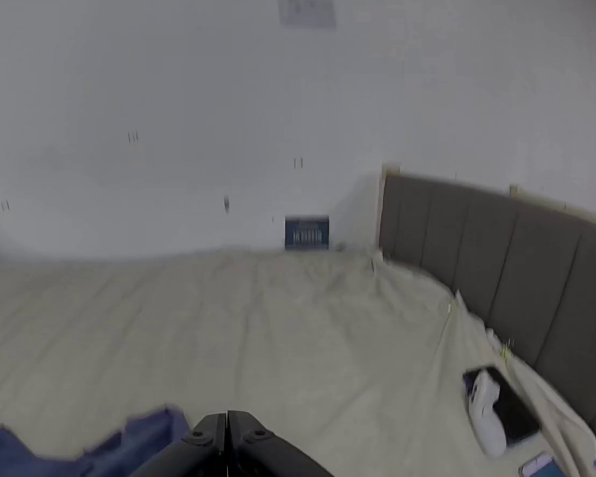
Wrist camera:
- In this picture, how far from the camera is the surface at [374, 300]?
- Somewhere near 71.8 centimeters.
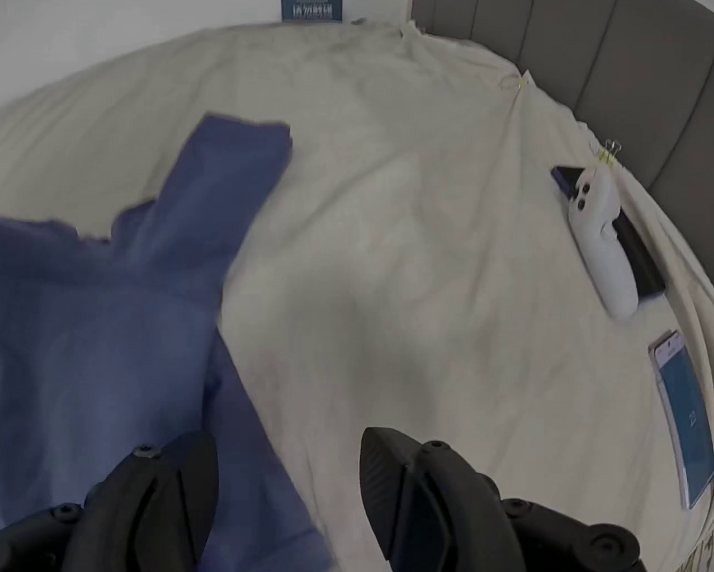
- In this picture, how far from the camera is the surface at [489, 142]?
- Somewhere near 29.5 centimeters.
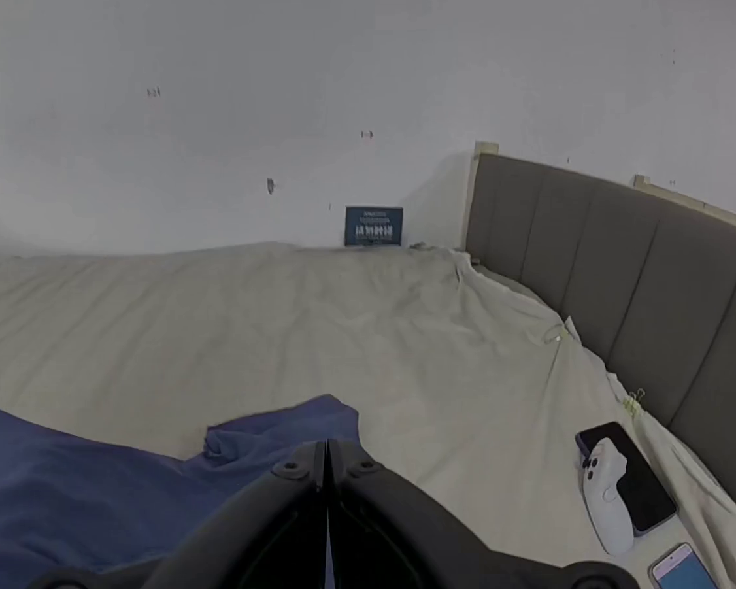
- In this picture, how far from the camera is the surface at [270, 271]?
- Somewhere near 85.0 centimeters.
